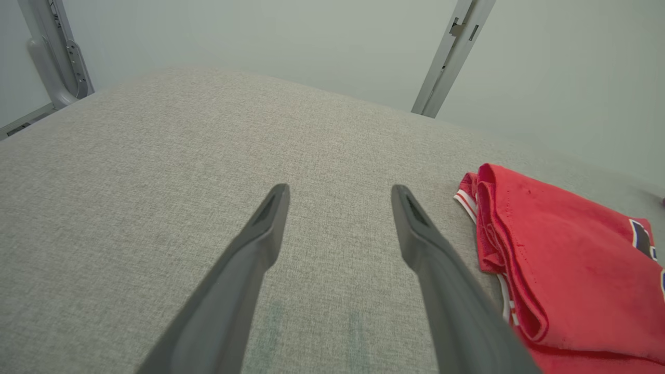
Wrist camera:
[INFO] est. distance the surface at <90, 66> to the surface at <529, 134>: 131.5 cm.
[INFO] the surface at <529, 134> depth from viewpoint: 73.8 cm.
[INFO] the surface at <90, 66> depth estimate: 70.2 cm.
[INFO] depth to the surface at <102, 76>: 71.8 cm.
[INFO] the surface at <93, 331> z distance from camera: 12.2 cm.
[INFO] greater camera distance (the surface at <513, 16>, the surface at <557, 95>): The surface at <557, 95>.
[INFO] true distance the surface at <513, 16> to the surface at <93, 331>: 83.5 cm.
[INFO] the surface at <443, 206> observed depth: 24.0 cm.
